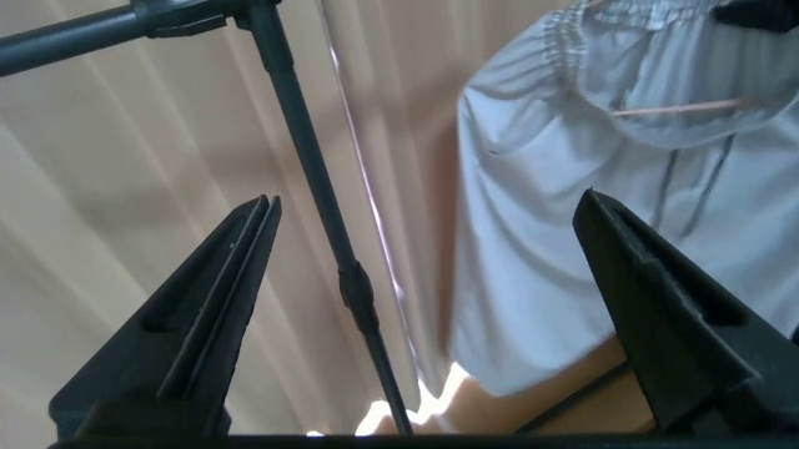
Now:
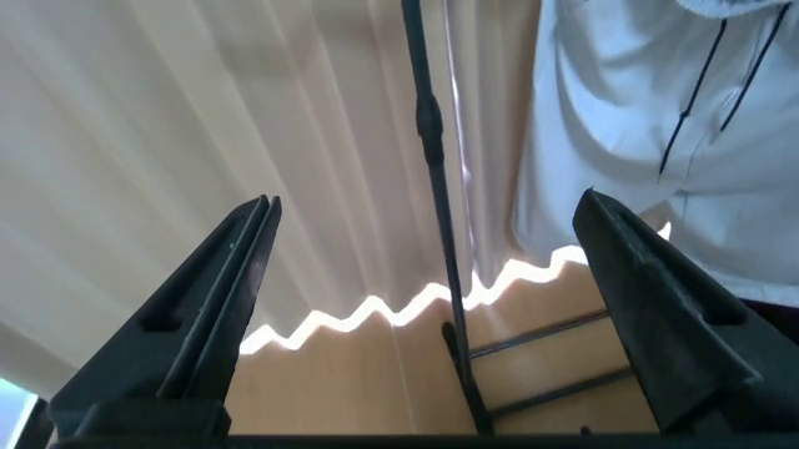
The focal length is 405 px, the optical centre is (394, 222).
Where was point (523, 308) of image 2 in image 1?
[479, 412]
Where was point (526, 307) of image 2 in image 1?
[481, 410]
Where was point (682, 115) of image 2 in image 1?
hidden
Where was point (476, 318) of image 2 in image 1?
[430, 432]
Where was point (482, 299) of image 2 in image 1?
[433, 410]
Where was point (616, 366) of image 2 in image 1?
out of view
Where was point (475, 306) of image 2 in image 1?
[427, 418]
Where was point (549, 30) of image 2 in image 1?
[473, 166]
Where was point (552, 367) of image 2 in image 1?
out of view
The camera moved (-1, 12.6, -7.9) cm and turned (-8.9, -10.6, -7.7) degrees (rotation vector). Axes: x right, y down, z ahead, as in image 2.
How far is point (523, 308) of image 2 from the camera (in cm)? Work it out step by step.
Match in image 1: (479, 412)
Lens distortion: small
With the camera's turn undone = (479, 412) rotated by (8.9, 10.6, 7.7) degrees = (531, 362)
Parallax in y = 362 - 308 = 54 px
Pixels from centre = 362 - 222 = 140 px
Depth = (focal length × move down - pixels from centre × move ahead) / parallax = (405 × 12.6 - 140 × (-7.9)) / 54 = (5103 - (-1106)) / 54 = 6209 / 54 = 115.0 cm
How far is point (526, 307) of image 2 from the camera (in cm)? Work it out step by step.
Match in image 1: (481, 410)
Lens distortion: small
With the camera's turn undone = (481, 410) rotated by (8.9, 10.6, 7.7) degrees = (533, 360)
Parallax in y = 360 - 307 = 53 px
Pixels from centre = 360 - 222 = 138 px
Depth = (focal length × move down - pixels from centre × move ahead) / parallax = (405 × 12.6 - 138 × (-7.9)) / 53 = (5103 - (-1090.2)) / 53 = 6193.2 / 53 = 116.9 cm
